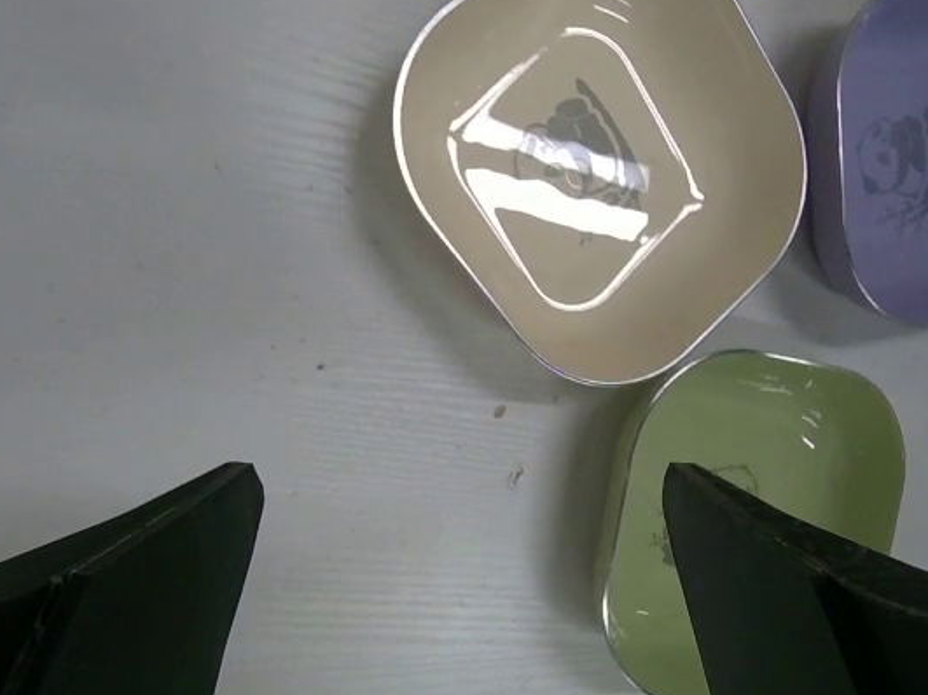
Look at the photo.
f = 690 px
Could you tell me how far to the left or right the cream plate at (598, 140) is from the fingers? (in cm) Looks like 5.1 cm right.
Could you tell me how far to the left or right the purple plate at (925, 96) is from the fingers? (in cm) Looks like 21.5 cm right.
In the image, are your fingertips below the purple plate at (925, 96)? Yes.
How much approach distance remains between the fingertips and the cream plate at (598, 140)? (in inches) I'd say 6.5 in.
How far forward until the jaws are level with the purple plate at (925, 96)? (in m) The purple plate at (925, 96): 0.231 m.
